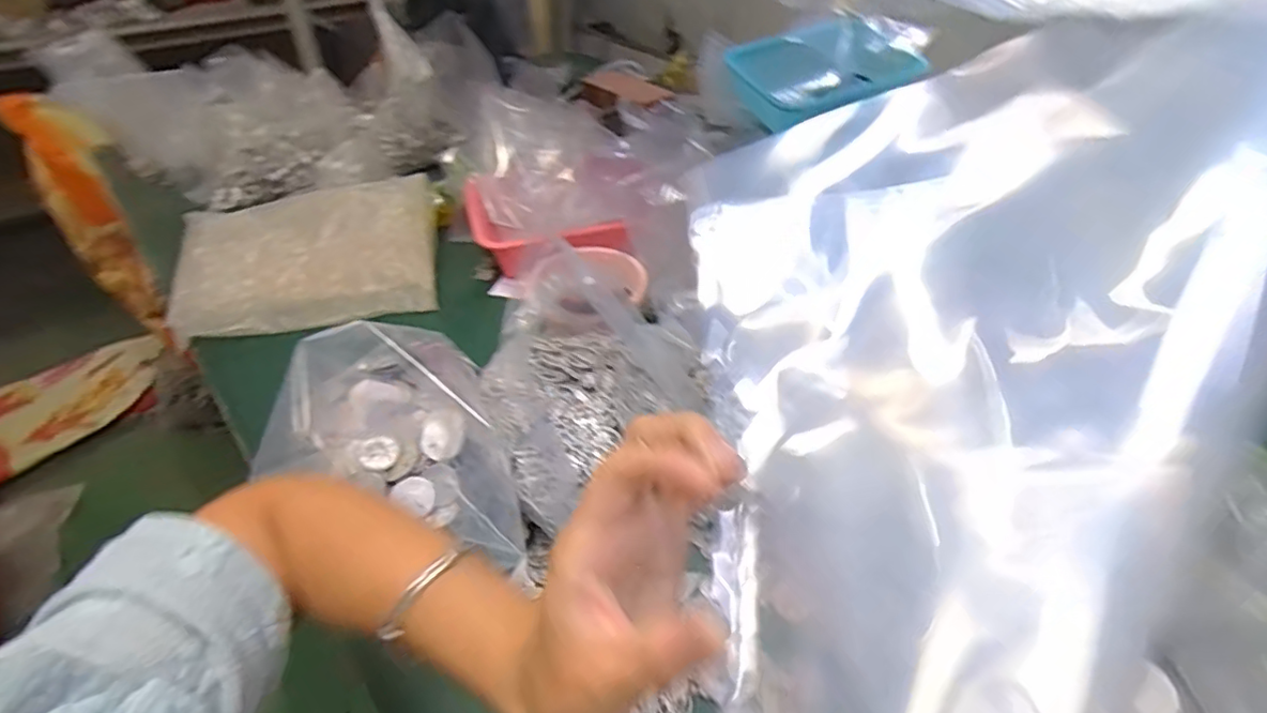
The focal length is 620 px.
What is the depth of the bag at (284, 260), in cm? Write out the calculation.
Opposite edges: (172, 281), (436, 241)
Physical size ≈ 38.5 cm
Size in the image = √((436 − 172)² + (281 − 241)²) = 267 px
Depth = focal length × physical size / size in the image = 620 × 38.5 / 267 = 89.4 cm
